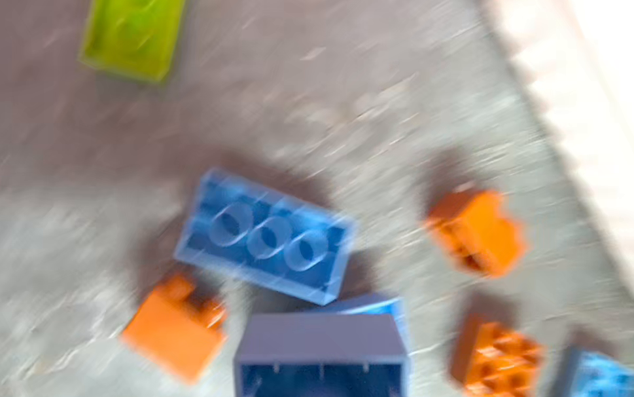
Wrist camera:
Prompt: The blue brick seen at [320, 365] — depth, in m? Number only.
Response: 0.083

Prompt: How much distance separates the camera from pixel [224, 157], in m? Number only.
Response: 0.198

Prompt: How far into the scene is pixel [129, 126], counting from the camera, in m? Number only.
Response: 0.189

